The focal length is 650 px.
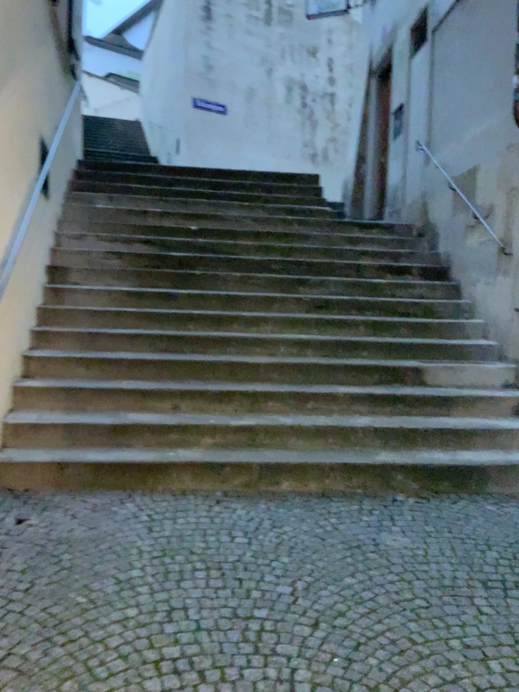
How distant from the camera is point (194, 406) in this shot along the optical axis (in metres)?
4.18

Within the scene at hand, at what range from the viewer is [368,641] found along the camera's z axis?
2.22m

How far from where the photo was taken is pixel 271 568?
108 inches

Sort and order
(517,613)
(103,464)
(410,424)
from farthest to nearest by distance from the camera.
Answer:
1. (410,424)
2. (103,464)
3. (517,613)

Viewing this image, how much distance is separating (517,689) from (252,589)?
0.99 metres

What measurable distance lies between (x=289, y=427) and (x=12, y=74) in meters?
2.54

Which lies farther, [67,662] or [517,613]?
[517,613]

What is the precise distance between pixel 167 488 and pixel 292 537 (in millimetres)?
882

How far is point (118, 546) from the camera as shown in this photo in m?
2.84

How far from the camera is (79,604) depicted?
2321 millimetres

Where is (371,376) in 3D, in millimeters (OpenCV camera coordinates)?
(802, 217, 4643)

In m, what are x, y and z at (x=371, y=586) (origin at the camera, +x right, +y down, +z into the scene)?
(0.45, 0.97, 2.63)

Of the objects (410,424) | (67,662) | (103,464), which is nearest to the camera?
(67,662)

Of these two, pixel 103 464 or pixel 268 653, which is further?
pixel 103 464

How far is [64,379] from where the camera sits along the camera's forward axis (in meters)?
4.24

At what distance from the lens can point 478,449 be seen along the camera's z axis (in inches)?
161

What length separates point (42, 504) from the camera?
3.28 meters

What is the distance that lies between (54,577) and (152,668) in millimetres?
693

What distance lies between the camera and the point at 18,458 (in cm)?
358

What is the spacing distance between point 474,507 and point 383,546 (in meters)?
0.82

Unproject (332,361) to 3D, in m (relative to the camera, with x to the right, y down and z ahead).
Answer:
(0.53, 0.11, 4.77)

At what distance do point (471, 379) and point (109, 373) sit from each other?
2.55 m

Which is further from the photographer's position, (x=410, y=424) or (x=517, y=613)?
(x=410, y=424)
